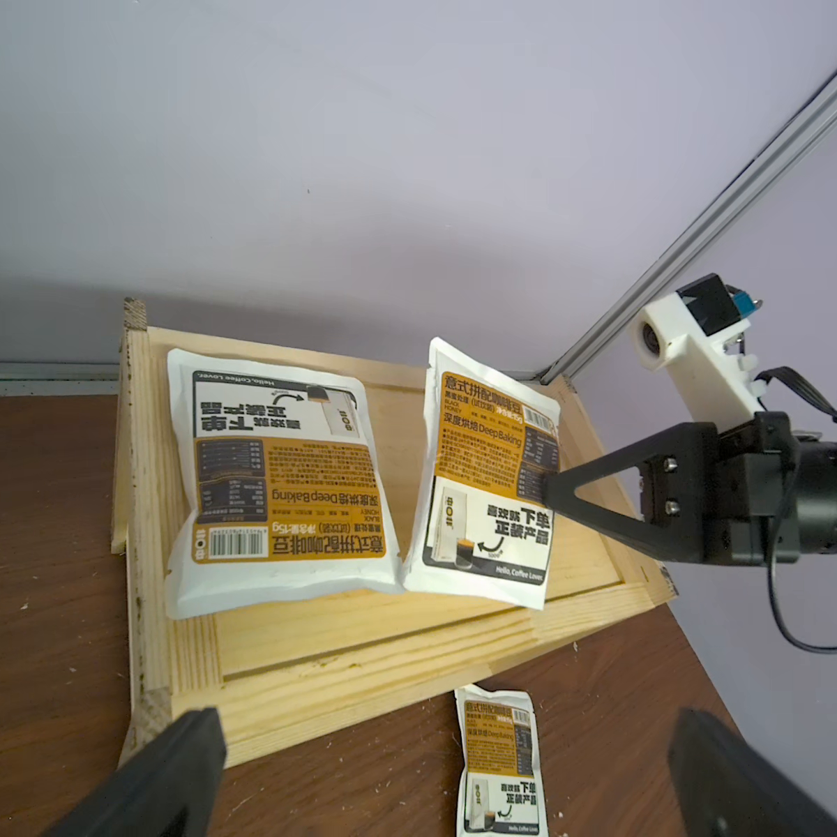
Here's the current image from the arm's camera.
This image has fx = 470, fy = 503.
The fingertips would draw even with the orange pouch near (x=491, y=471) after a forward move of fifteen centimetres.
In the left-right direction, the orange pouch near (x=491, y=471) is displaced from the claw by three centimetres to the right.
